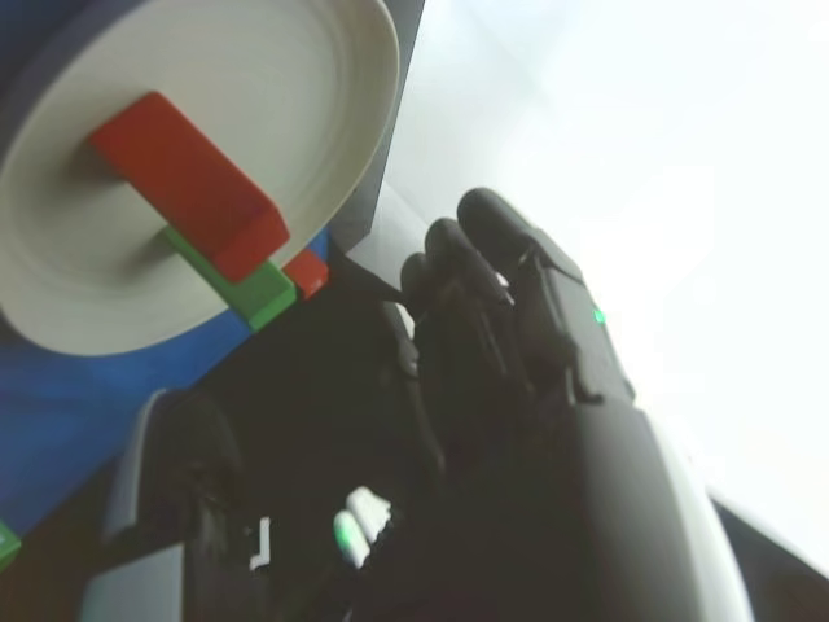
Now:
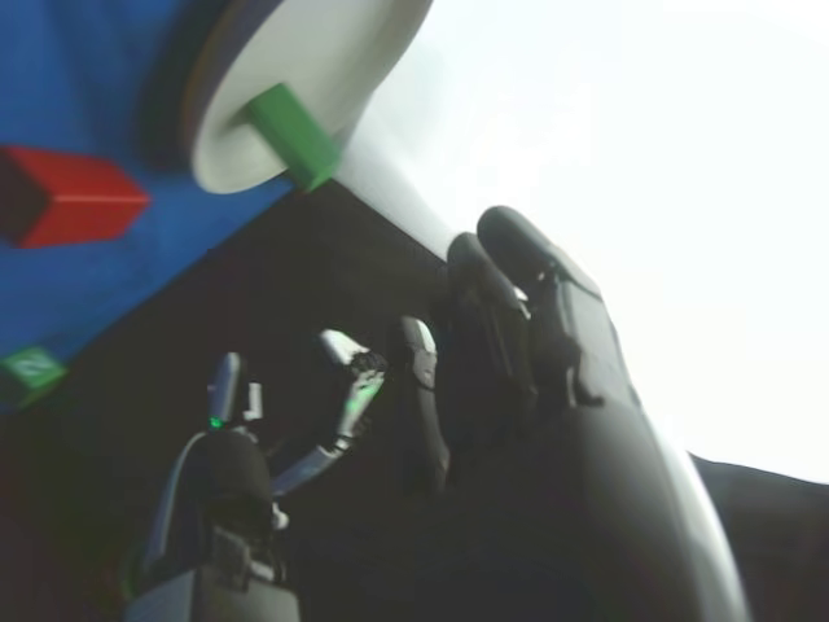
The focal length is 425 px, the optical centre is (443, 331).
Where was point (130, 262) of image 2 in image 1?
[71, 416]
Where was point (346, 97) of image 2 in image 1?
[315, 202]
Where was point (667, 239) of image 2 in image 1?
[775, 328]
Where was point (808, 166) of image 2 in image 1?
out of view
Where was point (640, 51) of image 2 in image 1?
[711, 94]
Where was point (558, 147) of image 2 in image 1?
[609, 221]
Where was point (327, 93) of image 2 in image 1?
[289, 201]
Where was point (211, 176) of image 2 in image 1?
[114, 334]
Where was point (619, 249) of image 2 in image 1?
[706, 340]
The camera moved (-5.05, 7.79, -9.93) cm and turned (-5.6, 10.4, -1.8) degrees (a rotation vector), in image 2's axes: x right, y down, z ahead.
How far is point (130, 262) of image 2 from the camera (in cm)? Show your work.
Same point in image 1: (71, 416)
Lens distortion: small
With the camera's turn undone = (71, 416) rotated by (5.6, -10.4, 1.8) degrees = (-88, 371)
Disparity in x = -88 − 130 = -218 px
Pixels from centre = -88 − 443 = -531 px
Depth = (focal length × move right − pixels from centre × move ahead) / disparity = (425 × (-5.05) − (-531) × (-9.93)) / (-218) = (-2146.25 − 5272.83) / (-218) = -7419.08 / (-218) = 34.0 cm
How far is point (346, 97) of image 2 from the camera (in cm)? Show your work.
Same point in image 1: (315, 202)
Lens distortion: small
With the camera's turn undone = (315, 202) rotated by (5.6, -10.4, 1.8) degrees = (223, 137)
Disparity in x = 223 − 346 = -123 px
Pixels from centre = 223 − 443 = -220 px
Depth = (focal length × move right − pixels from centre × move ahead) / disparity = (425 × (-5.05) − (-220) × (-9.93)) / (-123) = (-2146.25 − 2184.6) / (-123) = -4330.85 / (-123) = 35.2 cm
